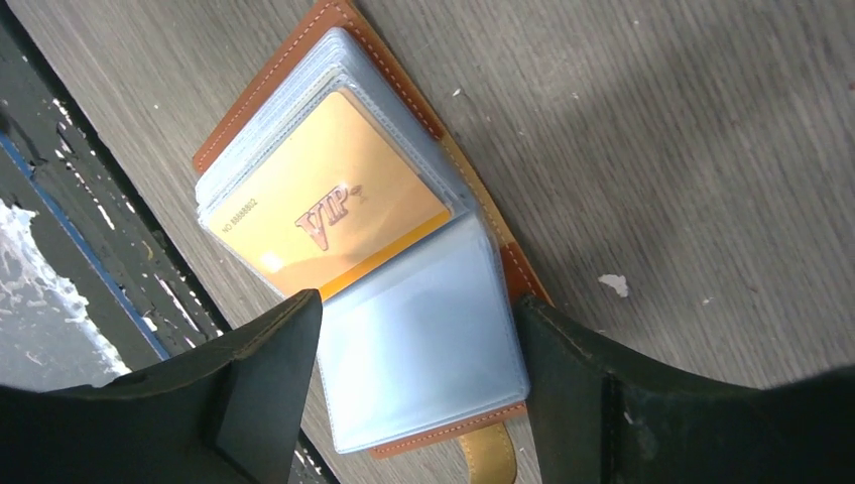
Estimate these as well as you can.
What is the separation between the fingertips and the orange card at (x=334, y=206)? Round it. Roughly 0.04 m
